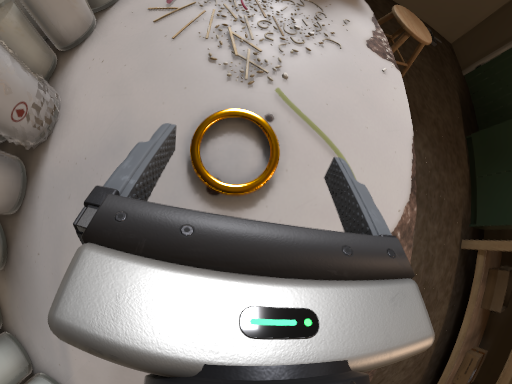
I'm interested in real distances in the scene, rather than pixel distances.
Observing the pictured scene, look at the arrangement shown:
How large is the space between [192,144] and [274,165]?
0.08 metres

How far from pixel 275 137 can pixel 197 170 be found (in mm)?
81

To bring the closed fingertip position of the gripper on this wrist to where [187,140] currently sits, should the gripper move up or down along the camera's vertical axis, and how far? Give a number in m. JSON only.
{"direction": "up", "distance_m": 0.023}

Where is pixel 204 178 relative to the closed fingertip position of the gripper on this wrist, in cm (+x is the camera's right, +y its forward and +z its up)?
(-4.6, 4.7, -1.6)

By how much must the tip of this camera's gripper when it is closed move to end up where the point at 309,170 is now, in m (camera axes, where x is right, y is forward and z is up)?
(0.056, 0.075, -0.006)

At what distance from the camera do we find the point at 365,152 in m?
0.24

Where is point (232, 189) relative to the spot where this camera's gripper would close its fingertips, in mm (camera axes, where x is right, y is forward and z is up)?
(-21, 50, -26)

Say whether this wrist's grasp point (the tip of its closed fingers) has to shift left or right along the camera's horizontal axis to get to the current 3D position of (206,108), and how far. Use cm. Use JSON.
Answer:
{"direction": "left", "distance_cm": 5.1}

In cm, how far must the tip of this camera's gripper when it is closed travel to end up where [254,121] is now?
7.4

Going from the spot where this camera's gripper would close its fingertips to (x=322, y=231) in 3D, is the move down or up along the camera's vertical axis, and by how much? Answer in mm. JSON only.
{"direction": "down", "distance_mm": 41}

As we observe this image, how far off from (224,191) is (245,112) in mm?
81

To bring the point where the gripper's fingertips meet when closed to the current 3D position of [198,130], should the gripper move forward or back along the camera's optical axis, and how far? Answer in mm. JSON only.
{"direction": "forward", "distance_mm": 50}

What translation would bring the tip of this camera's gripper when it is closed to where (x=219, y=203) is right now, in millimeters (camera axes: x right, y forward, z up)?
(-34, 56, -39)

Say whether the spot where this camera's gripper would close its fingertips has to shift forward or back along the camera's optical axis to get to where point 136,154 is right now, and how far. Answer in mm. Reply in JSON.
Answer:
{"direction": "back", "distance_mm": 49}

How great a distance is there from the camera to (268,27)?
24.0cm

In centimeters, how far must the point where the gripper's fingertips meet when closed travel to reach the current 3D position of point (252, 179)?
6.6

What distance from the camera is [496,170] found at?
38.57 inches

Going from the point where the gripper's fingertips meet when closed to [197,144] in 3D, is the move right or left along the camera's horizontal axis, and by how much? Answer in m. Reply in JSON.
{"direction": "left", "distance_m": 0.054}

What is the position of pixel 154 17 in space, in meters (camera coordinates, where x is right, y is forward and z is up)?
(-0.140, 0.217, 0.241)

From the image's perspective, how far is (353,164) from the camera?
0.775 ft
